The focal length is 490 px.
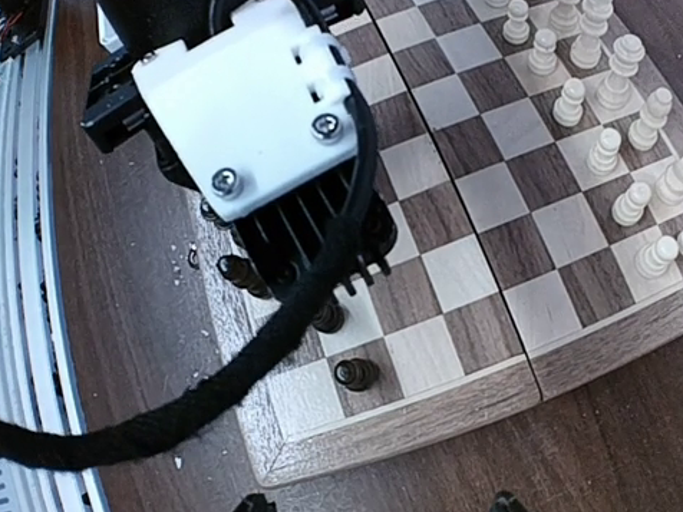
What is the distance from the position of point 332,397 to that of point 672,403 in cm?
17.4

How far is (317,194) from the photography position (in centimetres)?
10.8

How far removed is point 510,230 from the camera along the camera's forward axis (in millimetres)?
223

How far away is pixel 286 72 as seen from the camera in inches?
4.44

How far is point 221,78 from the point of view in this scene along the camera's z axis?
0.114 meters

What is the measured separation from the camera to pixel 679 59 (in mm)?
248

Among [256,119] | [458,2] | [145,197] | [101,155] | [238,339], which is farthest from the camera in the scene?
[101,155]

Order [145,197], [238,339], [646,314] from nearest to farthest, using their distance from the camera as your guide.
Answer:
[646,314] < [238,339] < [145,197]

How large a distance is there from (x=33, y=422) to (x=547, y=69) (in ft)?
1.341

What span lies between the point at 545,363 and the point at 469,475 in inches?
2.73

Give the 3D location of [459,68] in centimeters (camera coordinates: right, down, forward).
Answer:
(6.6, -10.6, 25.6)

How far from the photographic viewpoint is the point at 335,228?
0.303 ft

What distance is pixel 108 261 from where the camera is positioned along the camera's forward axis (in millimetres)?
313

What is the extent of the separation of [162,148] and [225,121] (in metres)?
0.059

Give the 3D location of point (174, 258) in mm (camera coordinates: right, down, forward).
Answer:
(-106, 2, 298)

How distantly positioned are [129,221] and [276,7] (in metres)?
0.235

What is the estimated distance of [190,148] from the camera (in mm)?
109

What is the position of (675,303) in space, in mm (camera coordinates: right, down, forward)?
(157, 23, 192)

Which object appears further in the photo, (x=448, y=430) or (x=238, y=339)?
(x=238, y=339)

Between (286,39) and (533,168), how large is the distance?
15.7cm

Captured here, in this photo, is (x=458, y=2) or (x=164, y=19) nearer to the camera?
(x=164, y=19)

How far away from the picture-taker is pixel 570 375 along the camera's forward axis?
19.7cm

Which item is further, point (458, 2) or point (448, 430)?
point (458, 2)
